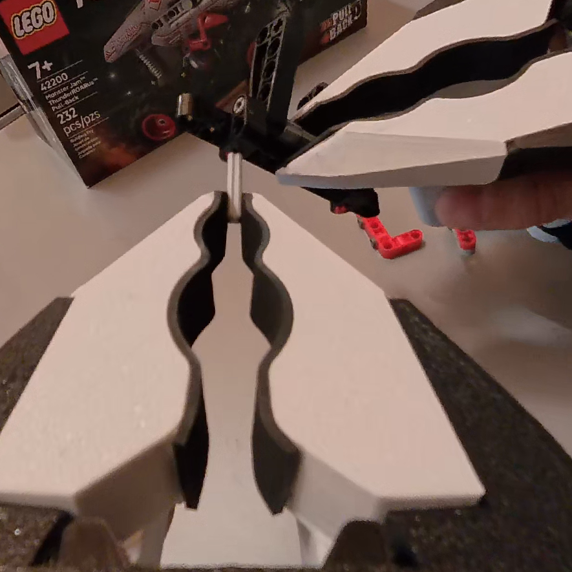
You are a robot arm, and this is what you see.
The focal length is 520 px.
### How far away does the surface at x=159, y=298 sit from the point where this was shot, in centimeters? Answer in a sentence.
The estimated depth of the surface at x=159, y=298 from the camera is 9.5 centimeters.

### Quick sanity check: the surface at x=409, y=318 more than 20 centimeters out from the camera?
no

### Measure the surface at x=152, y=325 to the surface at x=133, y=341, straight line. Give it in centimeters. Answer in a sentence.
The surface at x=133, y=341 lies at a distance from the surface at x=152, y=325 of about 0.5 centimeters.

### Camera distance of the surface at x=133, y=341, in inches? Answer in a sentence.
Seen from the camera, the surface at x=133, y=341 lies at a depth of 3.4 inches.

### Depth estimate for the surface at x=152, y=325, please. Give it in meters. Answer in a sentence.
Seen from the camera, the surface at x=152, y=325 lies at a depth of 0.088 meters.

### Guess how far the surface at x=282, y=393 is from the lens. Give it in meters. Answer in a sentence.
The surface at x=282, y=393 appears at a camera distance of 0.079 meters.

